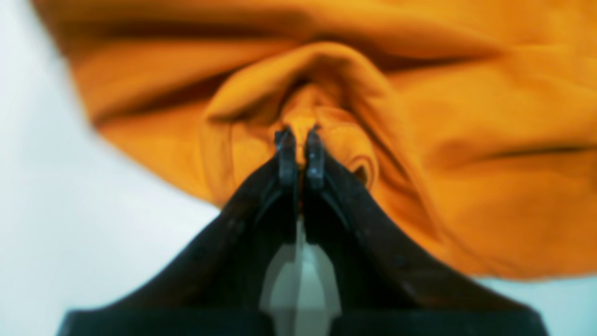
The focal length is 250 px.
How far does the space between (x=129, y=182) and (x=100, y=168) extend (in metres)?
0.015

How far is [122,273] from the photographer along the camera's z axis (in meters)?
0.121

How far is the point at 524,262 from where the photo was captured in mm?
137

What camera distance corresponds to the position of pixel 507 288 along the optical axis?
0.142m

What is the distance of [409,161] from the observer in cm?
12.5

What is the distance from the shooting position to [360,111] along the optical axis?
0.127 meters

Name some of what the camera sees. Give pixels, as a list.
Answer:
- t-shirt (467,116)

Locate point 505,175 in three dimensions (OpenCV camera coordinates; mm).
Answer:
(109, 3, 137)

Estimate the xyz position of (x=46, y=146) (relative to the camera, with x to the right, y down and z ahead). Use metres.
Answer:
(-0.118, -0.011, 0.114)

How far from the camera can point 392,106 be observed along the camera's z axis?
0.402 feet

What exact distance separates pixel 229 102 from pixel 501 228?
155 millimetres

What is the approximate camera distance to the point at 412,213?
132mm

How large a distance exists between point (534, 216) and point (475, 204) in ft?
0.118

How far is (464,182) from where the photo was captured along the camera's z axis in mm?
135

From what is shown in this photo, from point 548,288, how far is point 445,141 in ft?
0.365
